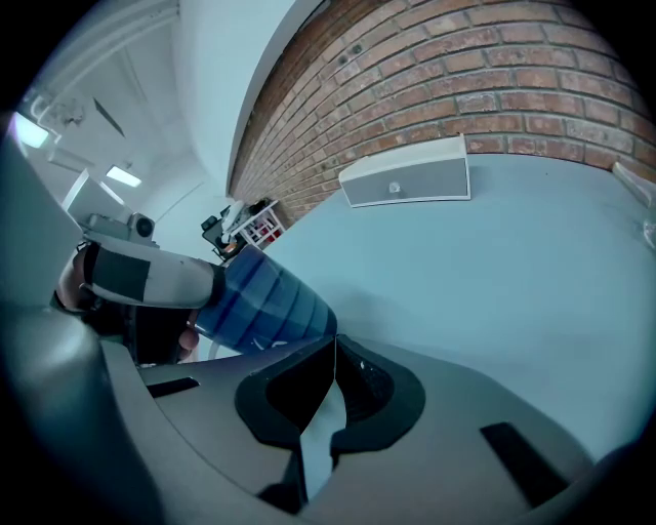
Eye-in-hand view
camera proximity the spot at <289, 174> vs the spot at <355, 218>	The spot at <355, 218>
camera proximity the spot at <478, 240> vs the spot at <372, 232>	The spot at <478, 240>
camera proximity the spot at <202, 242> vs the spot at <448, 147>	The spot at <448, 147>
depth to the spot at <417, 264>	155 millimetres
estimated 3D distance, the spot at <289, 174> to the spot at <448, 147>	1095 millimetres
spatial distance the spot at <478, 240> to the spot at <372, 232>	146 millimetres
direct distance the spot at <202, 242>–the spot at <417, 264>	4598 millimetres
